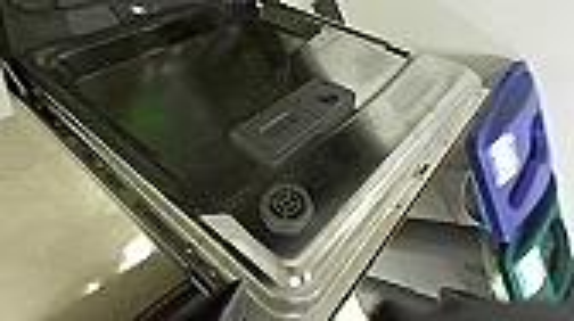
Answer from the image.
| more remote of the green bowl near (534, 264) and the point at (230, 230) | green bowl near (534, 264) |
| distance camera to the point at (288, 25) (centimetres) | 71 |
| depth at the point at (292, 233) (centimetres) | 30 |
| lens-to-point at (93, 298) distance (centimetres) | 77 |
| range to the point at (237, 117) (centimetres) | 46 |
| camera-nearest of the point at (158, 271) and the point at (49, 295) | point at (49, 295) |
